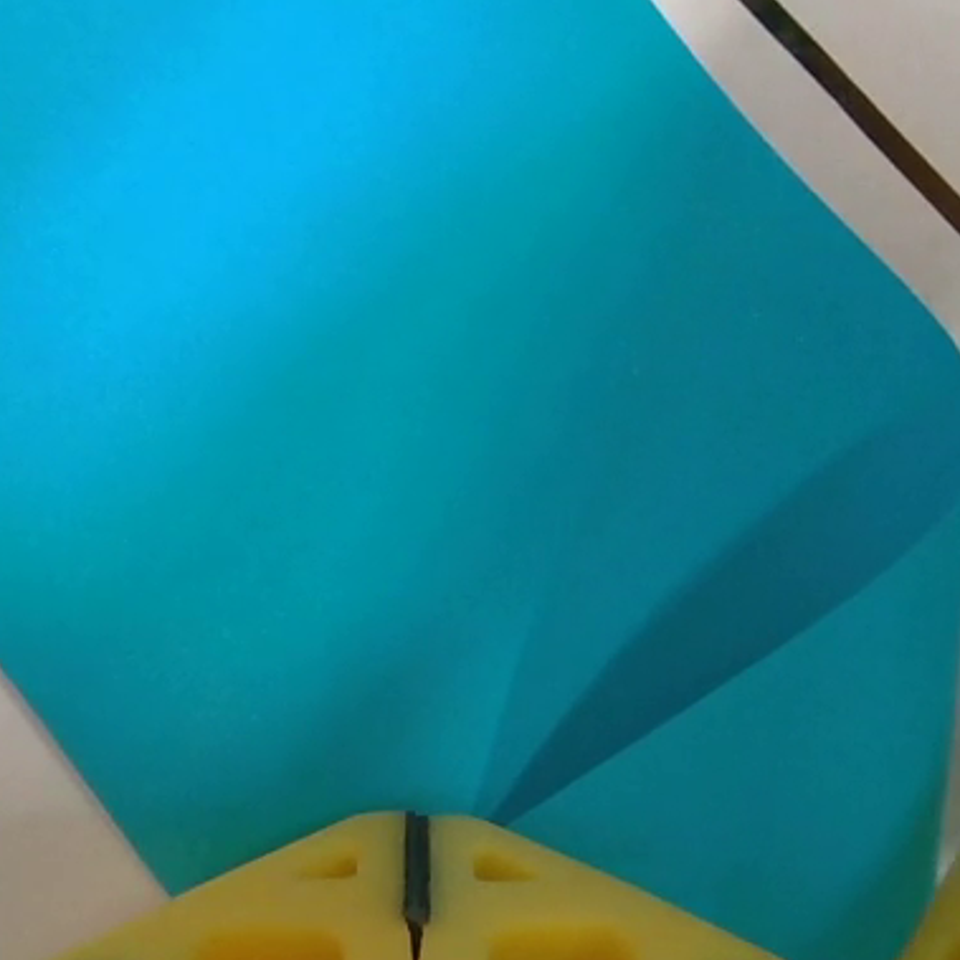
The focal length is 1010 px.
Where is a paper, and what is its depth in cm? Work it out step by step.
Location: (358, 345)
Endpoints: (0, 662), (734, 107)
Apparent span = sqrt((734 - 0)^2 + (662 - 107)^2) = 920 px
Actual span: about 9.7 cm
Depth = focal length * actual span / apparent span = 1010 * 9.7 / 920 = 10.6 cm
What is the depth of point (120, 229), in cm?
9.5
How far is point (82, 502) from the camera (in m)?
0.092
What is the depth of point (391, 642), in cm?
9.8
